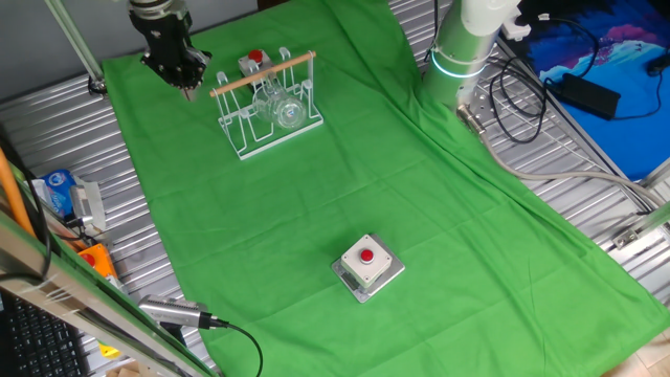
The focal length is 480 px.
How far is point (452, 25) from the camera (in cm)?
98.0
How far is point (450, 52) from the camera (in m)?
1.029
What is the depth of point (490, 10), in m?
0.909
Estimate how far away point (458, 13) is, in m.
0.947
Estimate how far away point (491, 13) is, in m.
0.915
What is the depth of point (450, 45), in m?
1.016
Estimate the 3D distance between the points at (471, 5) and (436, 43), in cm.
17.3
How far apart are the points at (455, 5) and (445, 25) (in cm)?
6.2
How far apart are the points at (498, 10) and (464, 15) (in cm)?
6.3
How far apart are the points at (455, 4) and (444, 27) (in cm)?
7.0
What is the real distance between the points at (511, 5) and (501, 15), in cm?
2.4
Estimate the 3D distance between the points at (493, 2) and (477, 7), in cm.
2.9
